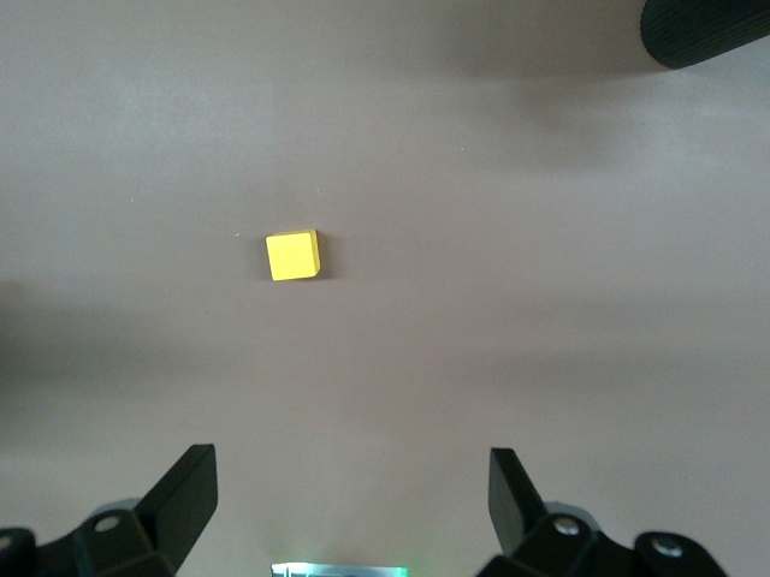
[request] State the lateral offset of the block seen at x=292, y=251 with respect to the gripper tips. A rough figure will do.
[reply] 9 centimetres left to line up with the block seen at x=292, y=251.
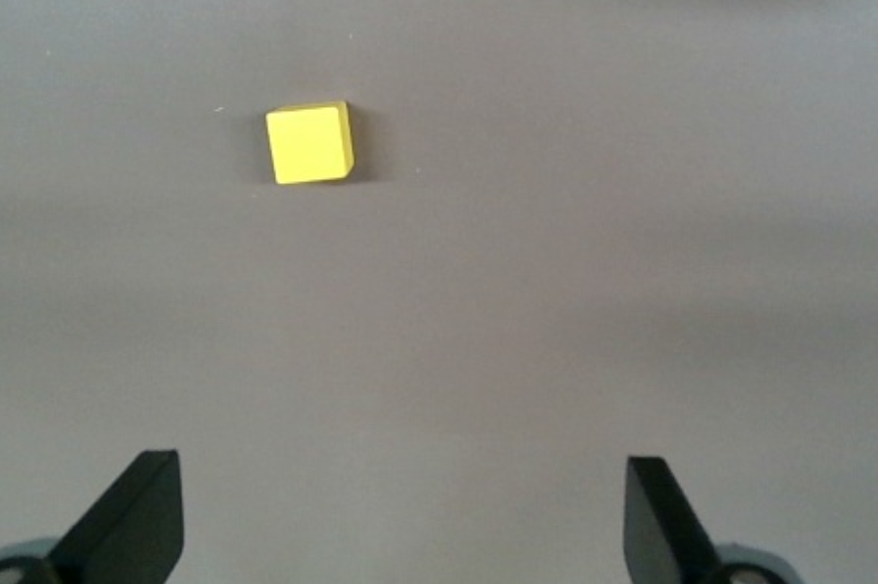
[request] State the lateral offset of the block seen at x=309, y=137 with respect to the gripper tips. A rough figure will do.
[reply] 9 centimetres left to line up with the block seen at x=309, y=137.
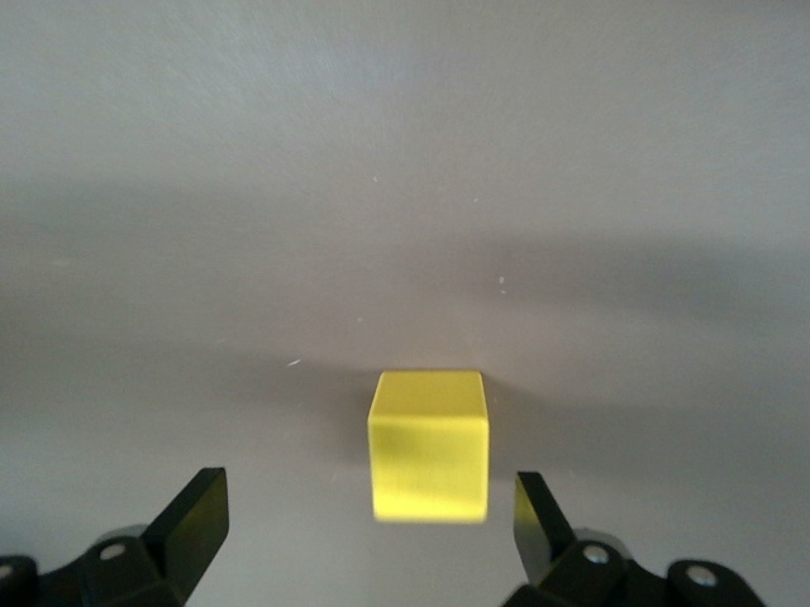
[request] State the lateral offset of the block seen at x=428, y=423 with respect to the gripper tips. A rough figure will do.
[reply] 2 centimetres right to line up with the block seen at x=428, y=423.
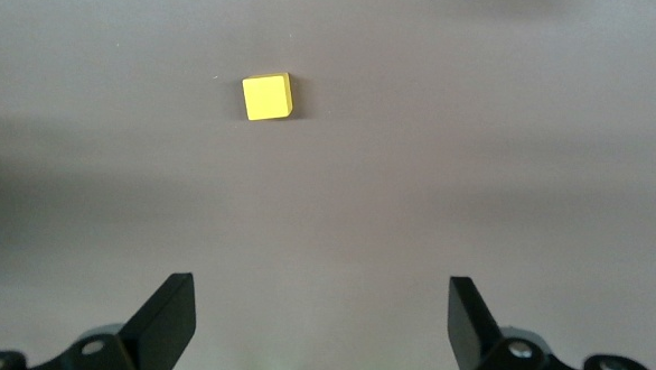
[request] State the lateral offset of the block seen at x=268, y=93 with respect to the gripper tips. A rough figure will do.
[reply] 9 centimetres left to line up with the block seen at x=268, y=93.
